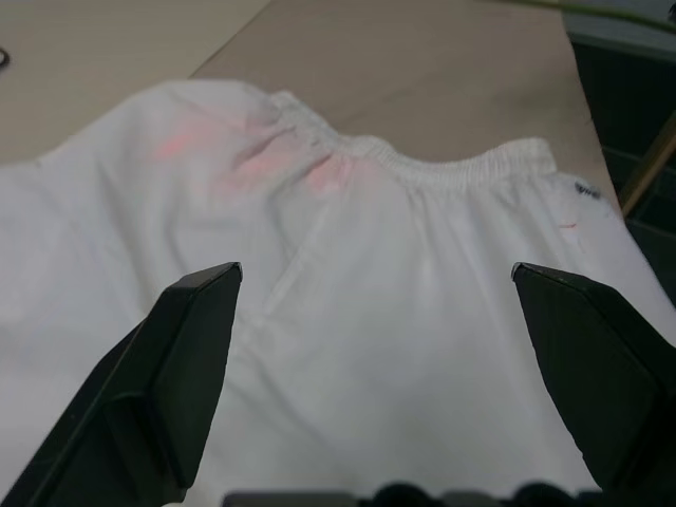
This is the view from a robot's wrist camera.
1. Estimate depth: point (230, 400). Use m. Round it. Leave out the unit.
0.18
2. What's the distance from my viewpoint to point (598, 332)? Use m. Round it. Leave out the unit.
0.07
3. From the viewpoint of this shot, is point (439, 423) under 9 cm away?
no
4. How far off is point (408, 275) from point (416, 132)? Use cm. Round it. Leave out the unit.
16
